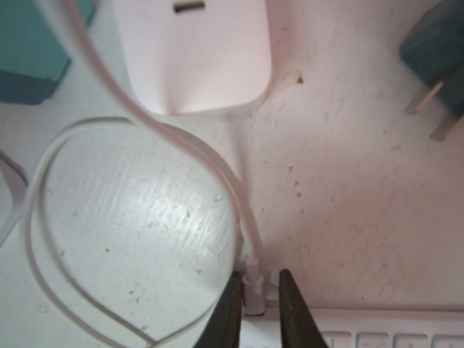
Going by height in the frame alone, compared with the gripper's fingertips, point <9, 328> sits lower.
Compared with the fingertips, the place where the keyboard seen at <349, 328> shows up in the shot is lower.
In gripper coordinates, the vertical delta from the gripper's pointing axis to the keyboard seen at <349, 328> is 0.02 m down.
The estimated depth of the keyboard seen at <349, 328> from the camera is 0.10 m.
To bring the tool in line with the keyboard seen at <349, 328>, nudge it right.
